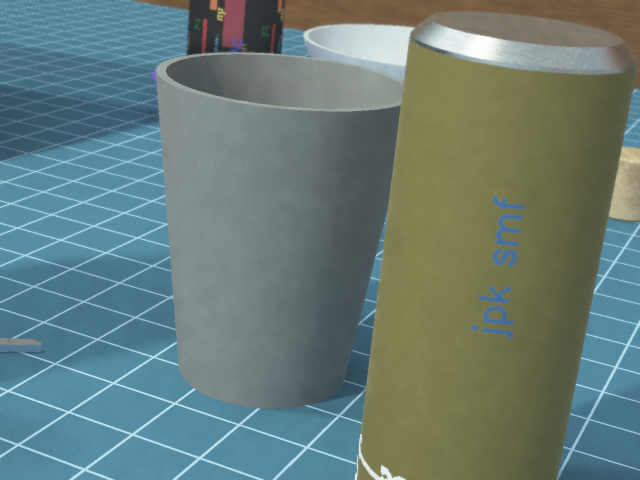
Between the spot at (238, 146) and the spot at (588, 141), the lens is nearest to the spot at (588, 141).
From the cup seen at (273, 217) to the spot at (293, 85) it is 76 mm.
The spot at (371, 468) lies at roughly 284 mm from the camera.
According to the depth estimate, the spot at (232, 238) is 326 mm from the camera.
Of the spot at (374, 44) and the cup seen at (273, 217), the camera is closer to the cup seen at (273, 217).
